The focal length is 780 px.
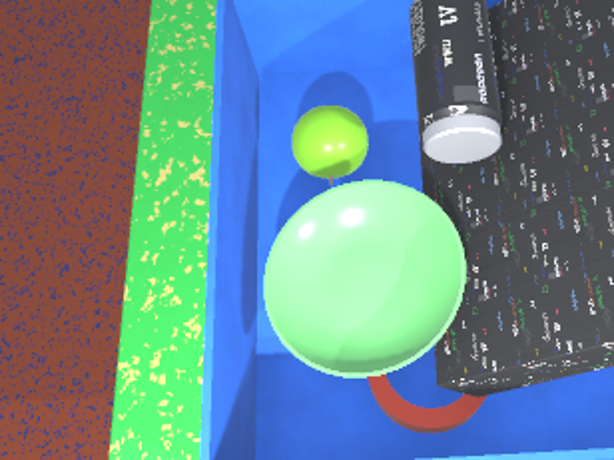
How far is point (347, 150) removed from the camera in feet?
2.31

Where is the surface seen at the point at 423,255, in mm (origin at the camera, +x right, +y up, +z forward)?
(95, -21, 638)

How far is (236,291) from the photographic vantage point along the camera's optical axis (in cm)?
63.7

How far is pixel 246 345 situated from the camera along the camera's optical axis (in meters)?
0.67

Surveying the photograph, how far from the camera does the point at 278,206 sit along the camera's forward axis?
2.488 ft

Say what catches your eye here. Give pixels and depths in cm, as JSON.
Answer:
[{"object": "jar", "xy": [455, 74], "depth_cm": 59.0}]

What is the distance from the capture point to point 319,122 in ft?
2.31

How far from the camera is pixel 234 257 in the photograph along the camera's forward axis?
25.02 inches

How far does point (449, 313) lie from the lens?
1.932ft

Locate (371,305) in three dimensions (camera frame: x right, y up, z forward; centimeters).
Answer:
(5.3, -6.1, 63.7)

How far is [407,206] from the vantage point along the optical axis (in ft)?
2.11
